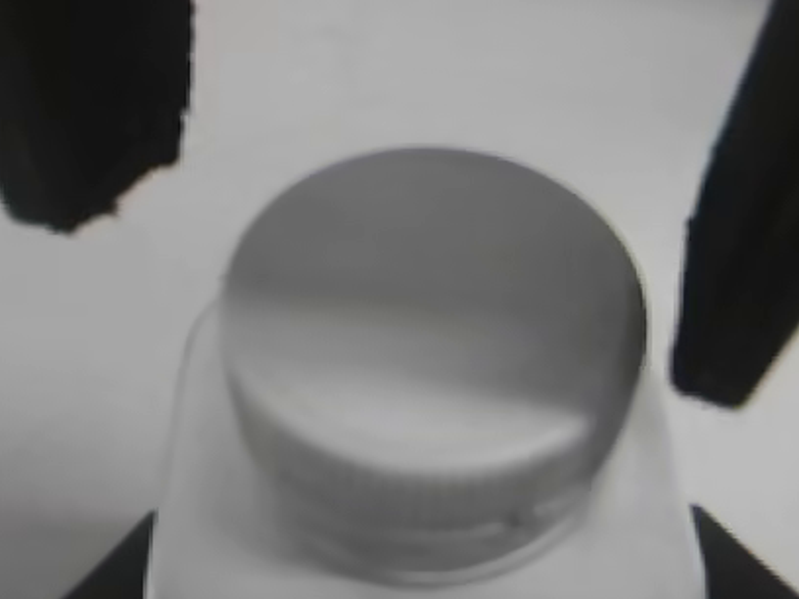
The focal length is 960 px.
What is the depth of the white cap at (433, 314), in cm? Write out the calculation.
Physical span: about 4.0 cm
Edge pixels: (433, 149), (433, 580)
Apparent span = 580 - 149 = 431 px
Distance = focal length * physical span / apparent span = 960 * 4.0 / 431 = 8.9 cm
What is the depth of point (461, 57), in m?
0.269
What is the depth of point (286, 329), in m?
0.080
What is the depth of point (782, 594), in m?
0.095
